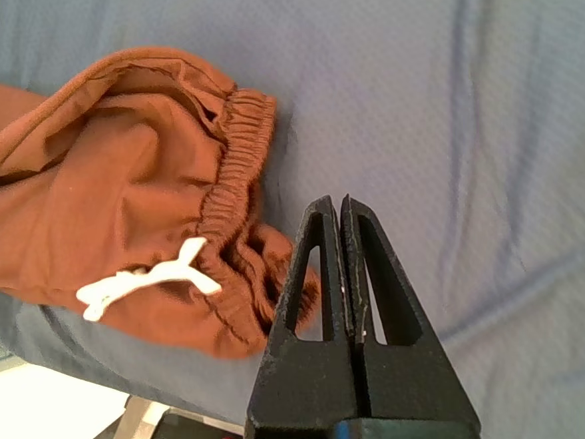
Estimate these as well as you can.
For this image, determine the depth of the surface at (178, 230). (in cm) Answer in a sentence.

Looking through the camera, the surface at (178, 230) is about 32.7 centimetres away.

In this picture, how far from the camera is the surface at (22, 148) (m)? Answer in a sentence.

The surface at (22, 148) appears at a camera distance of 0.360 metres.

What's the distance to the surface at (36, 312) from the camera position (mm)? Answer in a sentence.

Looking through the camera, the surface at (36, 312) is about 424 millimetres away.

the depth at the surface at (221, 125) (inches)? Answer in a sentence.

The distance between the lens and the surface at (221, 125) is 13.6 inches.

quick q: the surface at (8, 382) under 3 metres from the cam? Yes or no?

Yes

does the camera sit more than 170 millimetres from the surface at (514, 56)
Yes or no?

Yes

